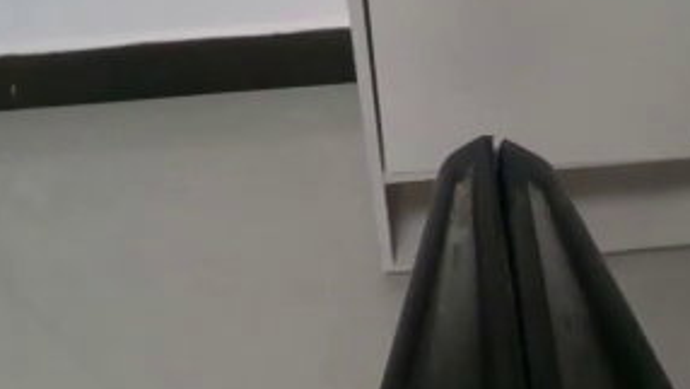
Query: At what distance from the camera does the point at (370,358) appear?
A) 0.630 metres
B) 1.190 metres
Result: A
Query: Checking: how far is the grey tiled floor at pixel (25,358) from my camera right now?
A) 0.413 metres
B) 0.664 metres
Result: B
Query: Could you work out the distance between the point at (314,131) and the grey tiled floor at pixel (25,358)?
A) 1.078 metres
B) 0.318 metres
C) 0.173 metres
D) 0.586 metres
Result: B
Query: Ranking the point at (252,160) and the point at (365,71) by distance from the camera, which comes out farther?
A) the point at (252,160)
B) the point at (365,71)
Result: A
Query: How far back from the lens is the point at (314,131)?
A) 0.408 metres
B) 0.772 metres
Result: B
Query: From the camera, how far is the point at (189,3)?
A) 1.375 metres
B) 0.742 metres
Result: B
Query: Range to the point at (42,20)?
A) 0.756 metres
B) 2.424 metres
C) 1.354 metres
Result: A
Query: From the camera, how far is the point at (601,30)?
A) 0.220 metres
B) 0.985 metres
C) 0.466 metres
Result: C
